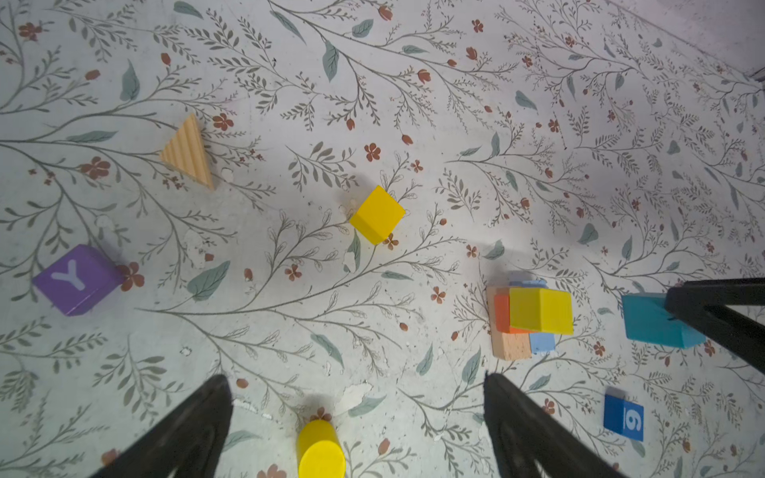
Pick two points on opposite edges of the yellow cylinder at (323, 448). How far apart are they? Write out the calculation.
Physical span ~ 2.8 cm
Opposite edges: (297, 448), (341, 448)
Apparent span = 341 - 297 = 44 px
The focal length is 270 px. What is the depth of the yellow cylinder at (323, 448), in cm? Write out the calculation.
Distance = focal length * physical span / apparent span = 270 * 2.8 / 44 = 17.2 cm
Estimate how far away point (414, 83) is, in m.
0.278
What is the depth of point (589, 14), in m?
0.380
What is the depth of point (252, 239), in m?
0.210
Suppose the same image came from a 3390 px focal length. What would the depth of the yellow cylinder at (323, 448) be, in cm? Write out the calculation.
Distance = focal length * physical span / apparent span = 3390 * 2.8 / 44 = 215.7 cm
